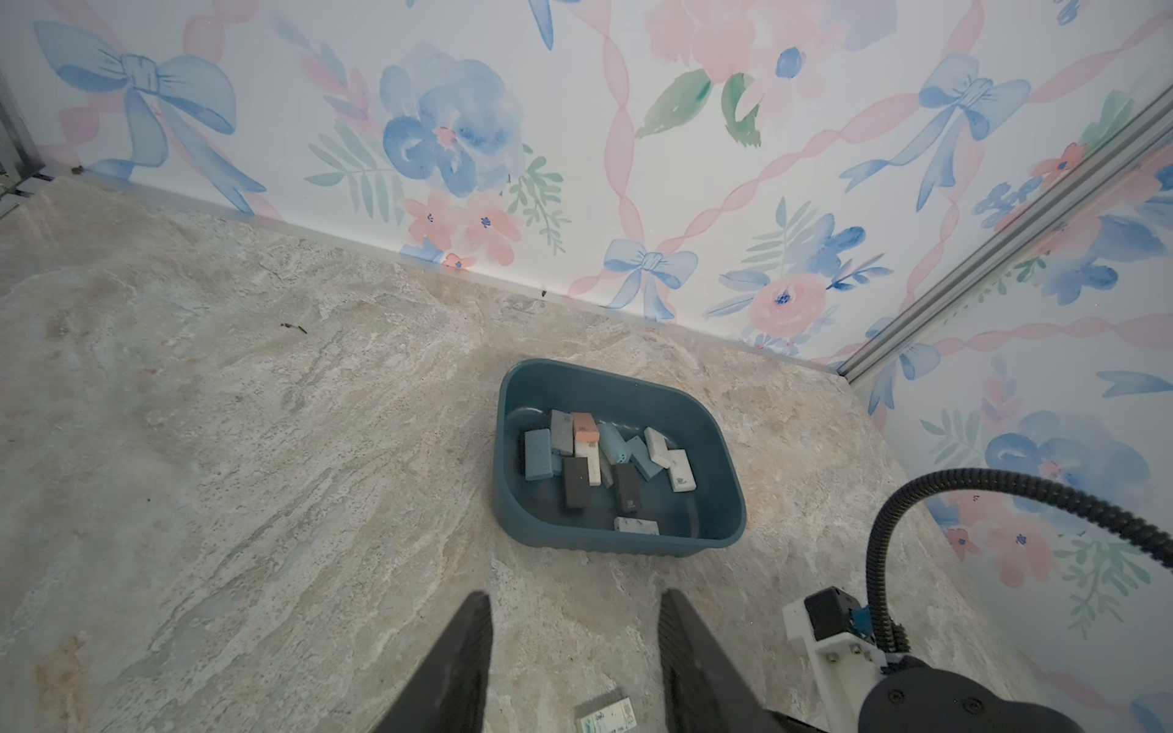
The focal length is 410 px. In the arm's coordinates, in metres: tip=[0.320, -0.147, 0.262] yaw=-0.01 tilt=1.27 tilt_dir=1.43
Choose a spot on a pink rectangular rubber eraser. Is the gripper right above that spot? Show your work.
Pink rectangular rubber eraser: at (584, 423)
Going straight down, the gripper lands at: (427, 729)
Error right in the picture ≈ 0.098 m
Error up in the picture ≈ 0.233 m
Picture right, in the arm's axes = (cos(yaw), sin(yaw)) = (cos(-0.01), sin(-0.01)) = (1.000, -0.010)
Picture up, in the arm's axes = (-sin(yaw), cos(yaw)) = (0.010, 1.000)
Move = error right × picture right + error up × picture up = 0.098 × (1.000, -0.010) + 0.233 × (0.010, 1.000) = (0.100, 0.232) m
New position = tip + move = (0.320, -0.147) + (0.100, 0.232) = (0.420, 0.085) m
Distance to move = √(0.100² + 0.232²) = 0.253 m
Lined up (within 0.02 m)? 0.253 ≥ 0.02, so no
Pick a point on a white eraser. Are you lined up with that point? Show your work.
White eraser: at (682, 471)
Going straight down, the gripper lands at: (427, 729)
Error right in the picture ≈ 0.220 m
Error up in the picture ≈ 0.213 m
Picture right, in the arm's axes = (cos(yaw), sin(yaw)) = (cos(-0.01), sin(-0.01)) = (1.000, -0.010)
Picture up, in the arm's axes = (-sin(yaw), cos(yaw)) = (0.010, 1.000)
Move = error right × picture right + error up × picture up = 0.220 × (1.000, -0.010) + 0.213 × (0.010, 1.000) = (0.222, 0.211) m
New position = tip + move = (0.320, -0.147) + (0.222, 0.211) = (0.542, 0.064) m
Distance to move = √(0.222² + 0.211²) = 0.306 m
Lined up (within 0.02 m)? 0.306 ≥ 0.02, so no
